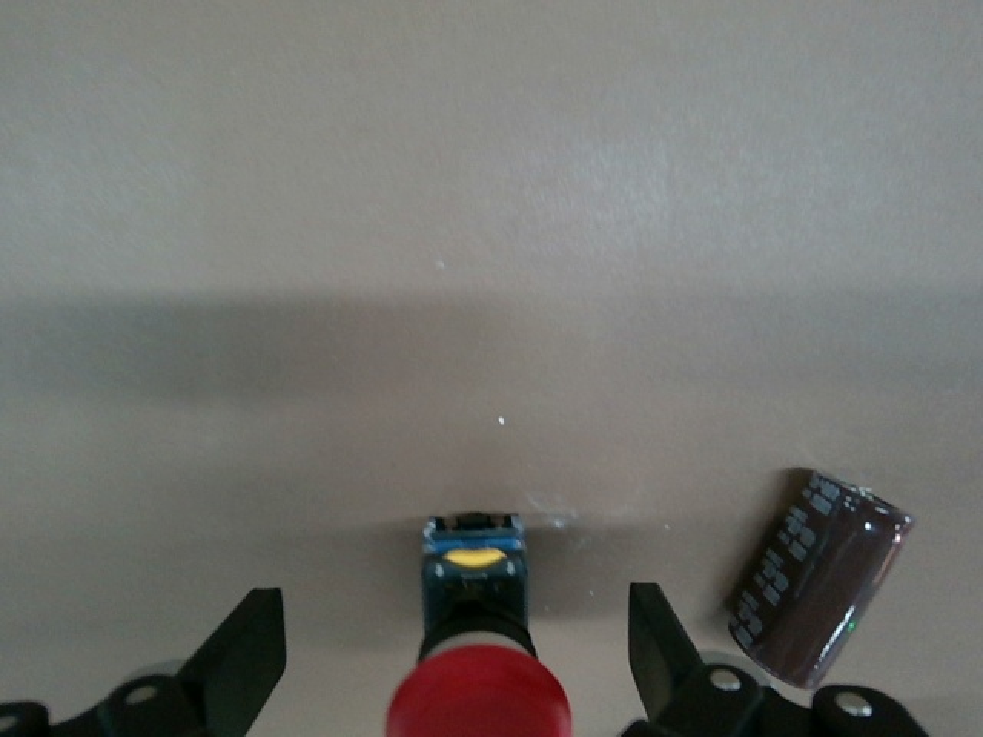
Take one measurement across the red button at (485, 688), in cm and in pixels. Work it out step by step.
Real span ≈ 3.5 cm
Opposite edges: (398, 688), (562, 688)
Apparent span = 562 − 398 = 164 px
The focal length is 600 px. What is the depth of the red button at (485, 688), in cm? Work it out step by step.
Distance = focal length × real span ÷ apparent span = 600 × 3.5 ÷ 164 = 12.8 cm
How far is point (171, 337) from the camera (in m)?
0.178
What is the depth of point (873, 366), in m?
0.192
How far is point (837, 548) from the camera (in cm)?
17.9
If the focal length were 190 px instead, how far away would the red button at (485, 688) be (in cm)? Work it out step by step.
Distance = focal length × real span ÷ apparent span = 190 × 3.5 ÷ 164 = 4.1 cm
